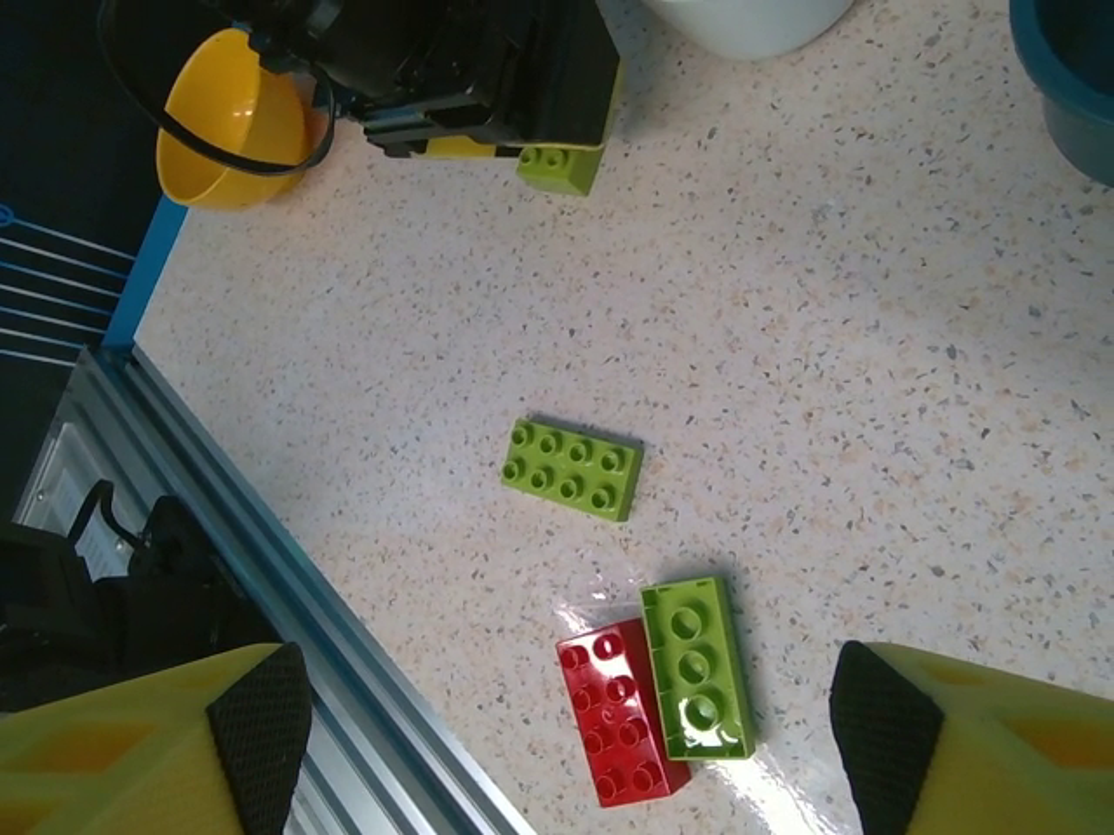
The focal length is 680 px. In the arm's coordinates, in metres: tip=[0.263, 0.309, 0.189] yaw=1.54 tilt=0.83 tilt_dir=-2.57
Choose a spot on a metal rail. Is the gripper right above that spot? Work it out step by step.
Metal rail: at (261, 574)
Spot straight below the gripper: (833, 603)
Offset right in the image ≈ -0.335 m
Offset up in the image ≈ 0.009 m
Image right, in the arm's axes = (cos(yaw), sin(yaw)) = (cos(1.54), sin(1.54)) = (0.031, 1.000)
Image up, in the arm's axes = (-sin(yaw), cos(yaw)) = (-1.000, 0.031)
Move = offset right × image right + offset up × image up = -0.335 × (0.031, 1.000) + 0.009 × (-1.000, 0.031) = (-0.019, -0.335) m
New position = tip + move = (0.263, 0.309) + (-0.019, -0.335) = (0.244, -0.026) m
Length of the move = √((-0.019)² + (-0.335)²) = 0.336 m
Lined up (within 0.02 m)? 0.336 ≥ 0.02, so no
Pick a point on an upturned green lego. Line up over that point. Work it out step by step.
Upturned green lego: at (698, 668)
Spot straight below the gripper: (833, 603)
Offset right in the image ≈ -0.049 m
Offset up in the image ≈ -0.025 m
Image right, in the arm's axes = (cos(yaw), sin(yaw)) = (cos(1.54), sin(1.54)) = (0.031, 1.000)
Image up, in the arm's axes = (-sin(yaw), cos(yaw)) = (-1.000, 0.031)
Move = offset right × image right + offset up × image up = -0.049 × (0.031, 1.000) + (-0.025) × (-1.000, 0.031) = (0.023, -0.050) m
New position = tip + move = (0.263, 0.309) + (0.023, -0.050) = (0.286, 0.259) m
Length of the move = √(0.023² + (-0.050)²) = 0.055 m
Lined up before the move (within 0.02 m)? 0.055 ≥ 0.02, so no
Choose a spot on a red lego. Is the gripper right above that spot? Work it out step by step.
Red lego: at (622, 710)
Spot straight below the gripper: (833, 603)
Offset right in the image ≈ -0.077 m
Offset up in the image ≈ -0.040 m
Image right, in the arm's axes = (cos(yaw), sin(yaw)) = (cos(1.54), sin(1.54)) = (0.031, 1.000)
Image up, in the arm's axes = (-sin(yaw), cos(yaw)) = (-1.000, 0.031)
Move = offset right × image right + offset up × image up = -0.077 × (0.031, 1.000) + (-0.040) × (-1.000, 0.031) = (0.038, -0.078) m
New position = tip + move = (0.263, 0.309) + (0.038, -0.078) = (0.301, 0.231) m
Length of the move = √(0.038² + (-0.078)²) = 0.087 m
Lined up (within 0.02 m)? 0.087 ≥ 0.02, so no
